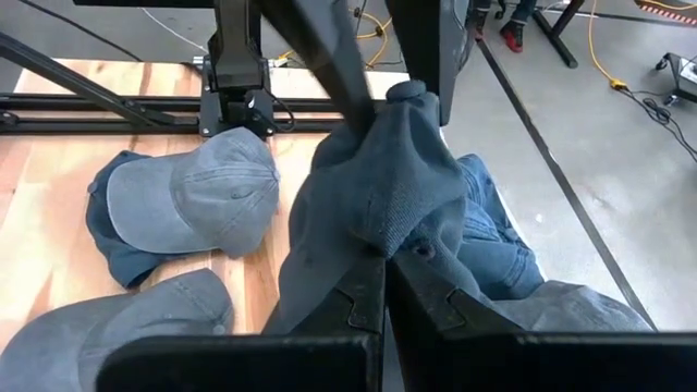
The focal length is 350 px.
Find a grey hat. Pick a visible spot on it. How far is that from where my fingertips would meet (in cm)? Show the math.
Where the fingertips would meet: pixel (389, 257), depth ~ 10.9 cm
Grey hat: pixel (192, 200), depth ~ 47.3 cm
Ahead = object depth - fingertip depth = 47.3 - 10.9 = 36.4 cm
Right of the fingertips ~ -23.0 cm
Down from the fingertips ~ -1.3 cm
Straight-line distance = sqrt(ahead**2 + right**2 + down**2) = sqrt(36.4**2 + (-23.0)**2 + (-1.3)**2) = 43.1 cm
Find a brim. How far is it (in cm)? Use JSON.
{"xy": [150, 227], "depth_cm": 46.4}
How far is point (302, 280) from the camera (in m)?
0.128
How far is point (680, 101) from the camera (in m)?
2.734
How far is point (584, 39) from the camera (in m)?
3.021
